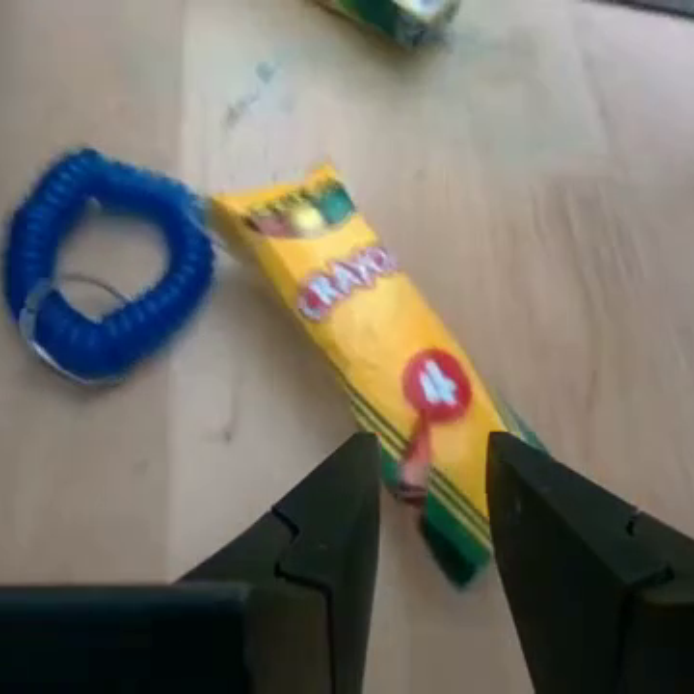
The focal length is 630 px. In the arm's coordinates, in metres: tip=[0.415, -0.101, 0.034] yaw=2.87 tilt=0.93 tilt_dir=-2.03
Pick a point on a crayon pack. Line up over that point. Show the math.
Crayon pack: pixel (361, 357)
Where the gripper would land: (408, 479)
Error right in the picture ≈ -0.011 m
Error up in the picture ≈ 0.022 m
Picture right, in the arm's axes = (cos(yaw), sin(yaw)) = (cos(2.87), sin(2.87)) = (-0.963, 0.268)
Picture up, in the arm's axes = (-sin(yaw), cos(yaw)) = (-0.268, -0.963)
Move = error right · picture right + error up · picture up = -0.011 · (-0.963, 0.268) + 0.022 · (-0.268, -0.963) = (0.005, -0.024) m
Target = tip + move = (0.415, -0.101) + (0.005, -0.024) = (0.420, -0.125) m
Length of the move = √(0.005² + (-0.024)²) = 0.025 m
Already lined up (within 0.02 m)? 0.025 ≥ 0.02, so no
